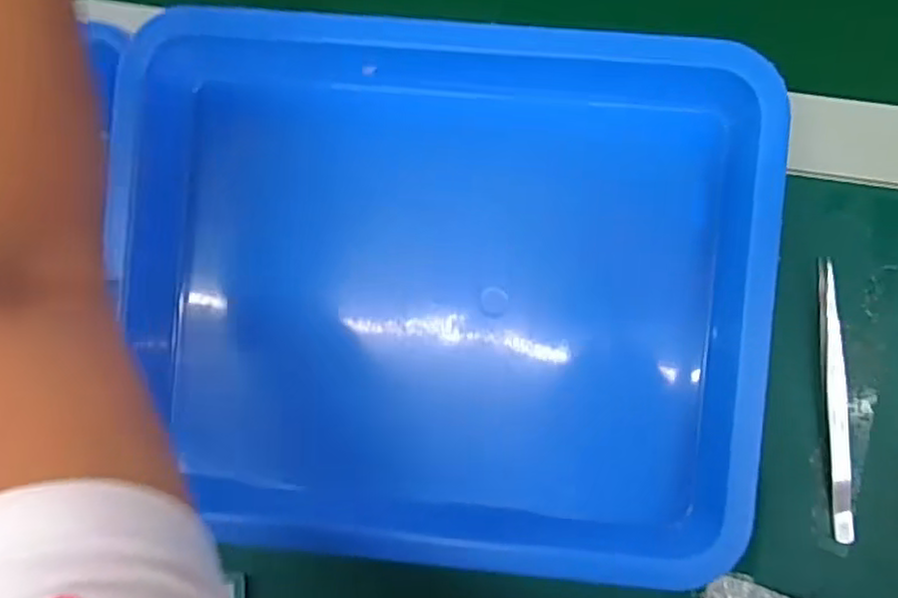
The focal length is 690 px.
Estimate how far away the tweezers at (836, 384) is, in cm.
35.0
